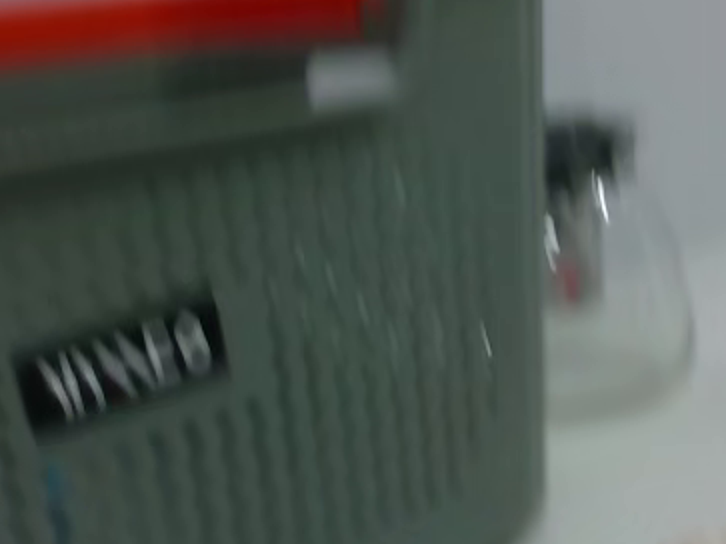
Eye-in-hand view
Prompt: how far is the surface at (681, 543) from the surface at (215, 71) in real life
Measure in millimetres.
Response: 297 millimetres.

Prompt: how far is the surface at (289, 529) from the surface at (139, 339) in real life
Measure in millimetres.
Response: 78 millimetres.

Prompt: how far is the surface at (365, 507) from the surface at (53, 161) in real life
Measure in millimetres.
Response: 146 millimetres.

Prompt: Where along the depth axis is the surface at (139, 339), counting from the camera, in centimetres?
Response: 31.2 centimetres.

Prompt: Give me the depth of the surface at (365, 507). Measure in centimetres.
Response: 36.7 centimetres.

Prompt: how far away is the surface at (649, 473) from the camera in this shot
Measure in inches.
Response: 19.2 inches.

